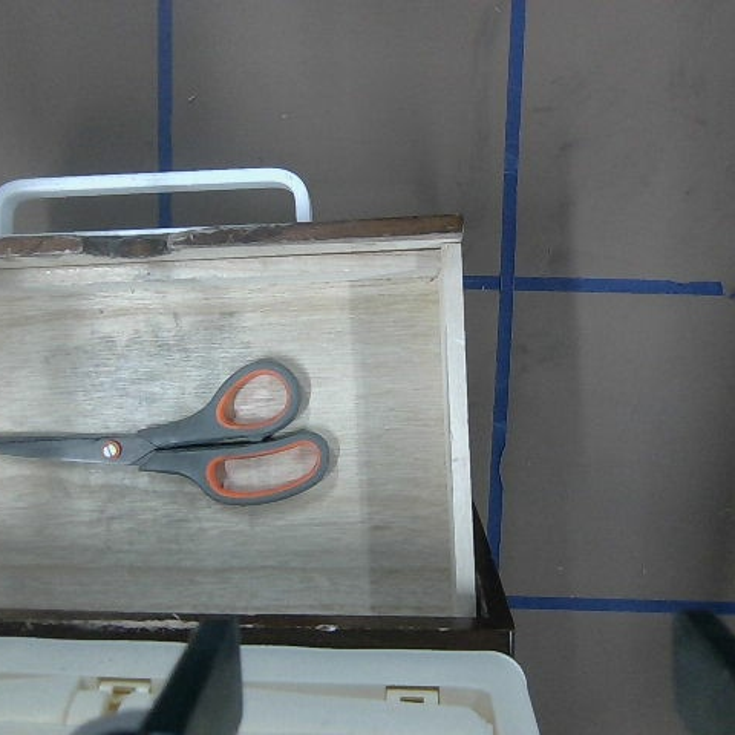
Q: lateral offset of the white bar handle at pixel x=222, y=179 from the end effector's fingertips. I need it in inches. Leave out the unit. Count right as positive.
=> -4.5
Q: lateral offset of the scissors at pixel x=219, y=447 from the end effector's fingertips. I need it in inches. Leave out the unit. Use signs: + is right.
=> -4.4
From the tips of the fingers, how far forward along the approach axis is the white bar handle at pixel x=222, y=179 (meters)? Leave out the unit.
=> 0.265
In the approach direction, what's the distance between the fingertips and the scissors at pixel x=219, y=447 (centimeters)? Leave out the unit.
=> 23.7
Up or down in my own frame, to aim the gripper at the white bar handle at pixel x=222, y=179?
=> up
